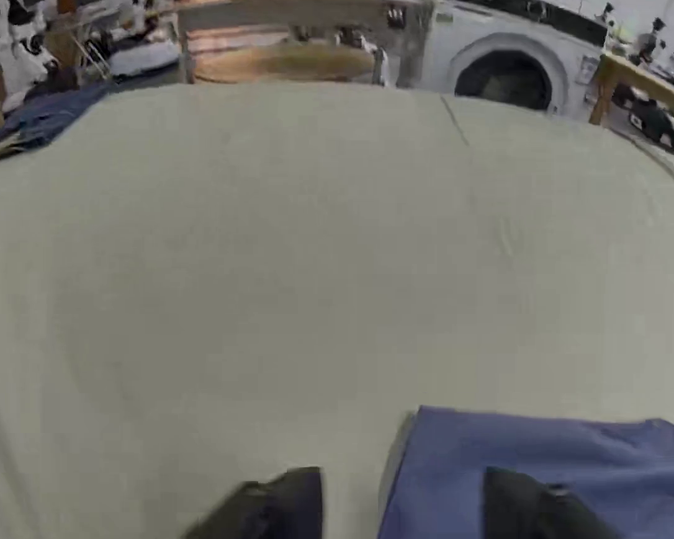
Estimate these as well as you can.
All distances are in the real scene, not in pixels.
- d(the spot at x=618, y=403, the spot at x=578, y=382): 3.8 cm
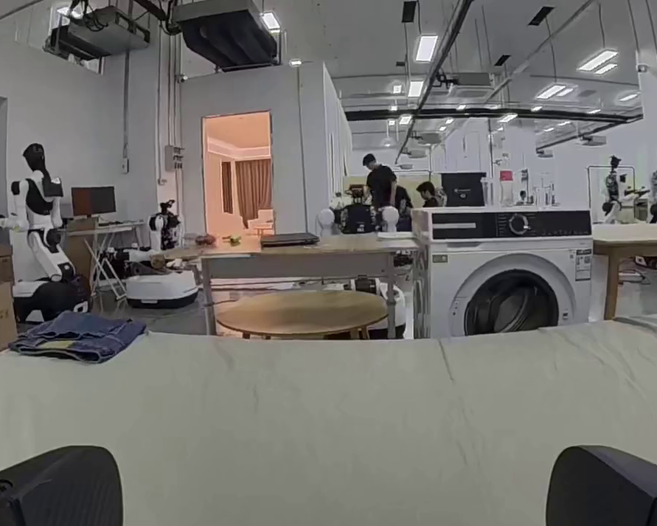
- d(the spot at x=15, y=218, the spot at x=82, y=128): 262.4 cm
